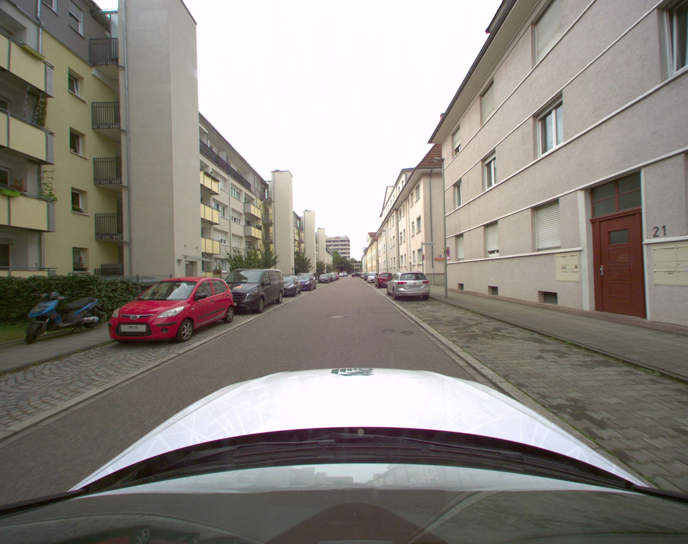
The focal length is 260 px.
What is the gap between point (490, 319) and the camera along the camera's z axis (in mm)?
7388

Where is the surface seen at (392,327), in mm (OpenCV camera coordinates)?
(1162, 1490, 6802)

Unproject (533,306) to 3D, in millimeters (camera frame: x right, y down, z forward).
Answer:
(6161, 1191, 8606)

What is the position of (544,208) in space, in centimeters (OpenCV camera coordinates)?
(638, -199, 841)

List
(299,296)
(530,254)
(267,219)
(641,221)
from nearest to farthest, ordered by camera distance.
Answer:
1. (641,221)
2. (530,254)
3. (299,296)
4. (267,219)

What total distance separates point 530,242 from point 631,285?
3.27 metres

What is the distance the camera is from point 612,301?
6.32 m

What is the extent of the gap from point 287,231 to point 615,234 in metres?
34.5

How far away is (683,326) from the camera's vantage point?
187 inches

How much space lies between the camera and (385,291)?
18.5 metres

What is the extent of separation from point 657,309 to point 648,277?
65 centimetres

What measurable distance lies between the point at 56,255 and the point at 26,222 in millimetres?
2072

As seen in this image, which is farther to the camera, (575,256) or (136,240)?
(136,240)

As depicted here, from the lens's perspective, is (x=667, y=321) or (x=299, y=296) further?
(x=299, y=296)

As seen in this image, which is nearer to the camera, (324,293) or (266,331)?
(266,331)

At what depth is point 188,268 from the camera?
1450 cm

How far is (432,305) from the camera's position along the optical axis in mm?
10796

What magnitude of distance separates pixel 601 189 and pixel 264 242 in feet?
120

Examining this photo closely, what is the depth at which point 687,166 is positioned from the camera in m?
4.79

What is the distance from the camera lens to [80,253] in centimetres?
1255

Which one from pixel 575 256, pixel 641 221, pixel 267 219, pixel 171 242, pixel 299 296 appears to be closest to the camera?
pixel 641 221

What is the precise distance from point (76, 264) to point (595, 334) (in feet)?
63.3

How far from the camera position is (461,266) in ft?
47.8
